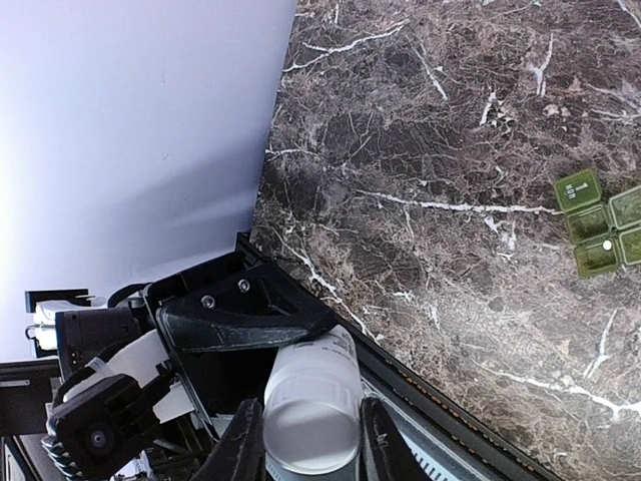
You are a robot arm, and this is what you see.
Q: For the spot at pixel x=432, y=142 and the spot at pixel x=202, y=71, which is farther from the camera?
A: the spot at pixel x=202, y=71
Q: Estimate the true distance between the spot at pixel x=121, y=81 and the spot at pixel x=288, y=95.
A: 11.9 inches
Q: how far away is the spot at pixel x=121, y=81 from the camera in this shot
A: 19.2 inches
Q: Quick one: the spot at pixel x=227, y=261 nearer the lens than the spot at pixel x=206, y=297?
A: no
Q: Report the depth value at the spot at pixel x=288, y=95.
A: 22.9 inches
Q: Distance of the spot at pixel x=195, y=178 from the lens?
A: 25.2 inches
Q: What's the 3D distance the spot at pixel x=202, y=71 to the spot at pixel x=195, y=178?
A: 8.2 inches
